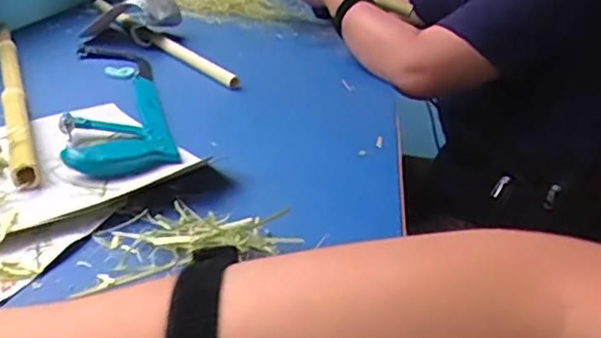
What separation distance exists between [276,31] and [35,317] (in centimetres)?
93.8

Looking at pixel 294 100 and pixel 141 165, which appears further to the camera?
pixel 294 100

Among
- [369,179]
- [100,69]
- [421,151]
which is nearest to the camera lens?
[369,179]

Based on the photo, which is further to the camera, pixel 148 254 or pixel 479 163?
pixel 479 163

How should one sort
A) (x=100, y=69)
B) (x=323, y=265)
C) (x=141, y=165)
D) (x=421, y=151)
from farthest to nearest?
1. (x=421, y=151)
2. (x=100, y=69)
3. (x=141, y=165)
4. (x=323, y=265)

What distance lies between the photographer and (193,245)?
0.483 meters

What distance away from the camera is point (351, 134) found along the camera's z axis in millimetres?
748

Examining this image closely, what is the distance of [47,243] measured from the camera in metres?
0.468

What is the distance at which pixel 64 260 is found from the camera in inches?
18.32

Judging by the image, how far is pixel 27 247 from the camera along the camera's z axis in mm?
461

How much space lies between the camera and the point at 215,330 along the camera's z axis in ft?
0.763

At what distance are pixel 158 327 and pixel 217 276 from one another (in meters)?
0.031

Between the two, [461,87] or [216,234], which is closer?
[216,234]

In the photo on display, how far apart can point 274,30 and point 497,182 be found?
0.471m

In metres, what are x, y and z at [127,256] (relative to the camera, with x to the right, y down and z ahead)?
(-0.130, 0.066, 0.473)

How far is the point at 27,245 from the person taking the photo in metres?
0.462

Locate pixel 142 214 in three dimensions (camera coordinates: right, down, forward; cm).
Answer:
(-13.0, 3.8, 52.0)

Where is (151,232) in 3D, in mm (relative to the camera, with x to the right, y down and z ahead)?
(-115, 49, 490)

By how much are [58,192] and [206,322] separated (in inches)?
13.68

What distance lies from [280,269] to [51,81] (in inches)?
25.50

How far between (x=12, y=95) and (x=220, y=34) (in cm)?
47.9

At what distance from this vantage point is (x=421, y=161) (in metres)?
1.229

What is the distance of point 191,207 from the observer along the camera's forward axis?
55.0 centimetres
